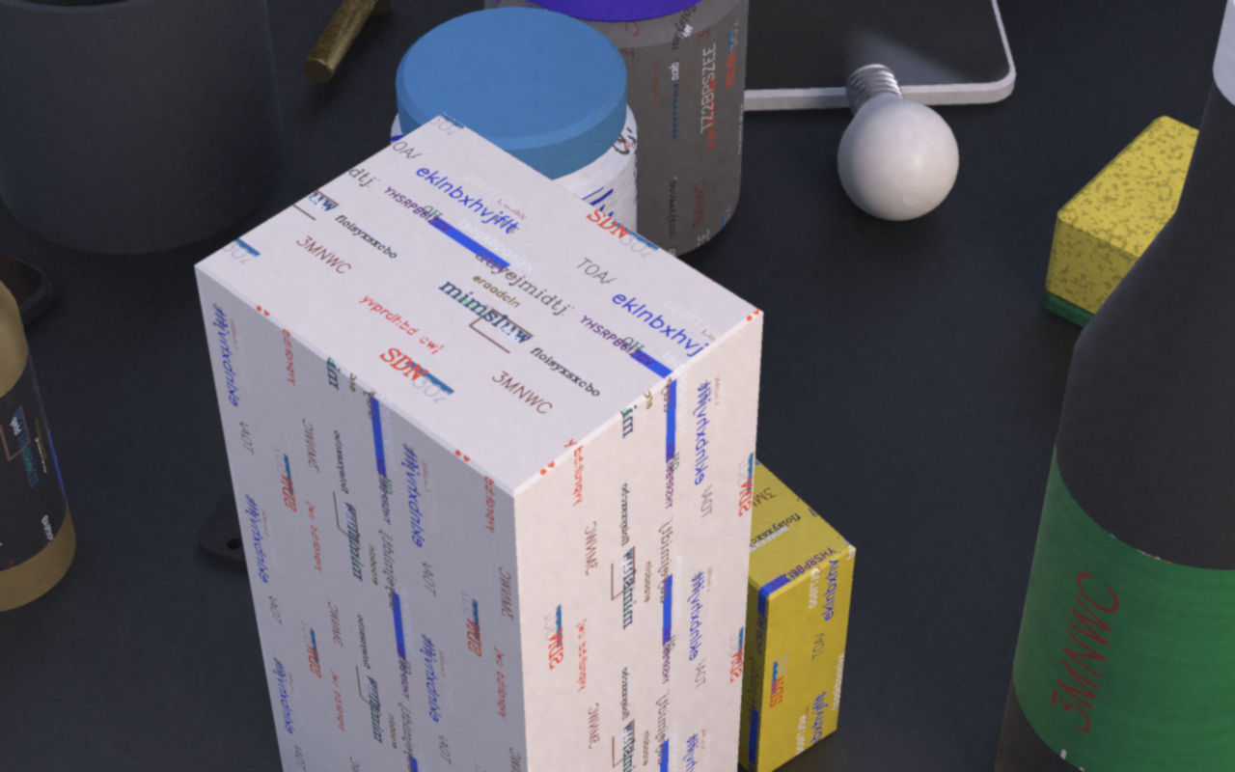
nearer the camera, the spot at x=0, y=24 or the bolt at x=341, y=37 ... the spot at x=0, y=24
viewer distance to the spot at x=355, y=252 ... 44.9cm
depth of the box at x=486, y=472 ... 40.8cm
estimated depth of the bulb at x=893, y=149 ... 68.5cm
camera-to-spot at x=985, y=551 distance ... 61.5cm
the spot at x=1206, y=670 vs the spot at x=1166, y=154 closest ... the spot at x=1206, y=670
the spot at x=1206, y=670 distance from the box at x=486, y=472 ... 16.9cm
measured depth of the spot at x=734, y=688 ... 51.6cm
